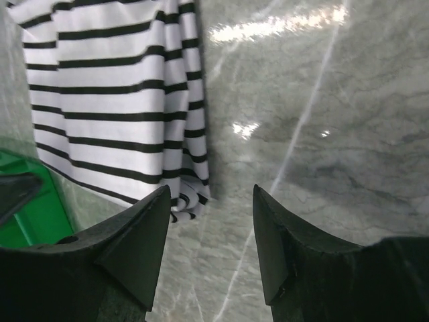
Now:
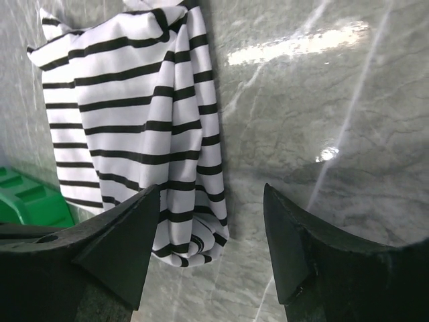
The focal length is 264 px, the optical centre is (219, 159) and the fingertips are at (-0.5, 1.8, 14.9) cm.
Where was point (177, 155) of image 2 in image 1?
[169, 116]
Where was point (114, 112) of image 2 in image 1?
[98, 72]
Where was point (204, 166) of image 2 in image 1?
[189, 129]
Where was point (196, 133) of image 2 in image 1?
[184, 94]
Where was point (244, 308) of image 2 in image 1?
[227, 262]
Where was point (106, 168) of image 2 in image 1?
[93, 131]
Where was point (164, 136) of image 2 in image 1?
[160, 94]
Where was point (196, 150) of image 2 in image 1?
[184, 111]
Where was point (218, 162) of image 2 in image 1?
[202, 126]
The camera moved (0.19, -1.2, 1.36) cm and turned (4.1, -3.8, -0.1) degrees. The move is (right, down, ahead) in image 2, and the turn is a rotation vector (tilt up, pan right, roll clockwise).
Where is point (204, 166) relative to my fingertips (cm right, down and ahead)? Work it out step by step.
Match in image 1: (189, 129)
Lens distortion: small
Without the rotation = (189, 129) rotated by (-4.1, 3.8, 0.1) degrees = (207, 148)
Disparity in y = 148 - 166 = -18 px
Pixels from centre = 148 - 159 = -11 px
Depth = (focal length * move down - pixels from centre * move ahead) / disparity = (264 * (-1.2) - (-11) * 1.36) / (-18) = (-316.8 - (-14.96)) / (-18) = -301.84 / (-18) = 16.8 cm
Right of the camera = (x - centre x) * depth / focal length = (204 - 219) * 16.8 / 264 = -1.0 cm
Down from the camera = (y - centre y) * depth / focal length = (166 - 159) * 16.8 / 264 = 0.4 cm
Offset = (right, down, depth) - fingertips = (-1.0, 0.4, 16.8) - (-0.5, 1.8, 14.9) = (-0.5, -1.4, 1.9) cm
Would closing now pinch that exact spot? no
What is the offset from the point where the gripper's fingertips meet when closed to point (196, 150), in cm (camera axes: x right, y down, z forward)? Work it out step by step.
Match in image 1: (184, 111)
Lens distortion: small
Without the rotation = (184, 111) rotated by (-4.1, 3.8, 0.1) degrees = (202, 131)
Disparity in y = 131 - 150 = -19 px
Pixels from centre = 131 - 159 = -28 px
Depth = (focal length * move down - pixels from centre * move ahead) / disparity = (264 * (-1.2) - (-28) * 1.36) / (-19) = (-316.8 - (-38.08)) / (-19) = -278.72 / (-19) = 14.7 cm
Right of the camera = (x - centre x) * depth / focal length = (196 - 219) * 14.7 / 264 = -1.3 cm
Down from the camera = (y - centre y) * depth / focal length = (150 - 159) * 14.7 / 264 = -0.5 cm
Offset = (right, down, depth) - fingertips = (-1.3, -0.5, 14.7) - (-0.5, 1.8, 14.9) = (-0.8, -2.3, -0.2) cm
Would closing now pinch that exact spot? no
